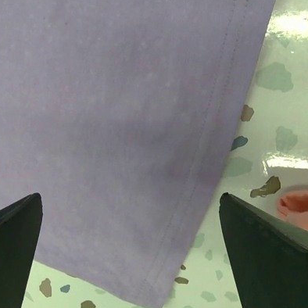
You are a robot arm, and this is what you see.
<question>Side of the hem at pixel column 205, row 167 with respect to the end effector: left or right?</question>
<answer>right</answer>
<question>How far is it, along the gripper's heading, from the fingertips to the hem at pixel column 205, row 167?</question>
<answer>~1.5in</answer>
